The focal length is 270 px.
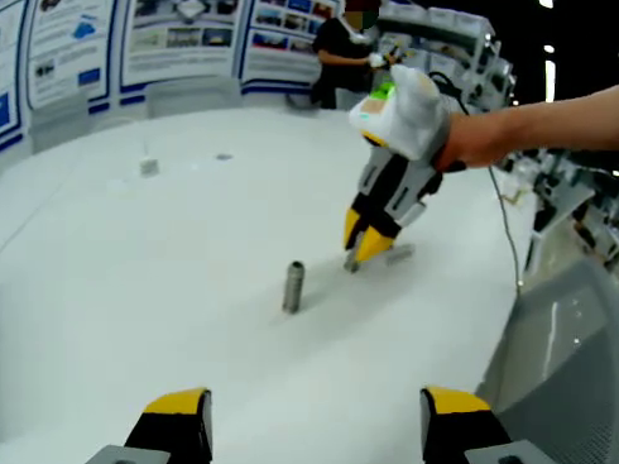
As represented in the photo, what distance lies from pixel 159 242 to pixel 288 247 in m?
0.168

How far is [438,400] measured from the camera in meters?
0.081

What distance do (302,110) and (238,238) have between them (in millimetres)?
926

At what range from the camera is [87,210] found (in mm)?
332

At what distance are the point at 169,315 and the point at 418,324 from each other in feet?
0.856

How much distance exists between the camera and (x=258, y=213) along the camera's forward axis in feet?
1.288

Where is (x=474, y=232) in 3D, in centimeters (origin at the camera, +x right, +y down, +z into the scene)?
(35.1, -1.0, 49.7)

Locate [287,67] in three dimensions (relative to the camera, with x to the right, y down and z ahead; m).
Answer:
(-0.214, -1.615, 2.264)

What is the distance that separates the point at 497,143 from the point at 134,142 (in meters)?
0.808

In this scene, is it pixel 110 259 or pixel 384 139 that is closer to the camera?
pixel 384 139

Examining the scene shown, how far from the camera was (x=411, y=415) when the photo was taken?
17.8cm

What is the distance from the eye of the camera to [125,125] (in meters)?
0.775

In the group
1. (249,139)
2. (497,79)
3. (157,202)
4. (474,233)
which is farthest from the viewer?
(497,79)

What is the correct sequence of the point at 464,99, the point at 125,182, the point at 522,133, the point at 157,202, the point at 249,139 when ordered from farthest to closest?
the point at 464,99 > the point at 249,139 > the point at 125,182 > the point at 157,202 > the point at 522,133

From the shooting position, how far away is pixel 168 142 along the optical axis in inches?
24.38

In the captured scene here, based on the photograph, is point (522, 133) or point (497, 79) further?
point (497, 79)

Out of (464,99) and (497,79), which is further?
(497,79)

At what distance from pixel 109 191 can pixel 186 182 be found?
0.153m

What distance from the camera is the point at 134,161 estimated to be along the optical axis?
19.74 inches

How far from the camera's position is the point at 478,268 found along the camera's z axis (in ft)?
1.254

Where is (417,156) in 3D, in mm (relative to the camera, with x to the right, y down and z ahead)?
(91, -67, 210)

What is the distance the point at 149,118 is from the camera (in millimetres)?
866

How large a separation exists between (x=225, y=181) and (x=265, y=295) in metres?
0.273
